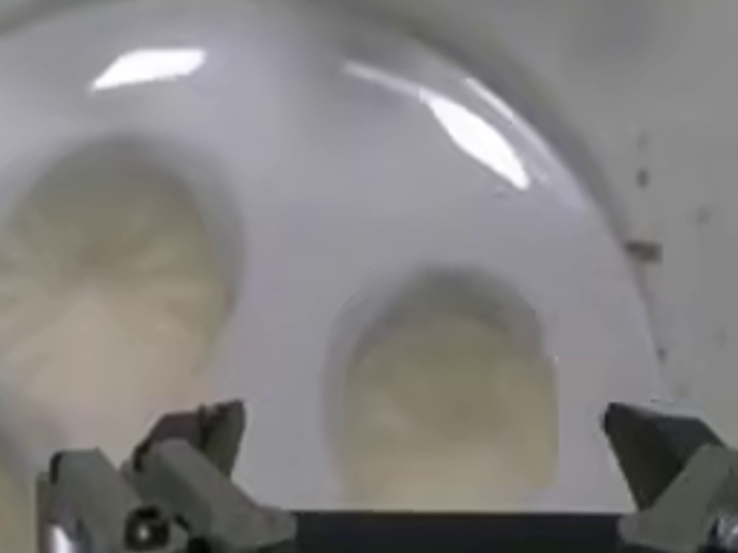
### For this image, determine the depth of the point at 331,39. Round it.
approximately 33 centimetres

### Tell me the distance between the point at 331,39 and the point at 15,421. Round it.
approximately 17 centimetres

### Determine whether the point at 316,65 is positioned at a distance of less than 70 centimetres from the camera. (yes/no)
yes

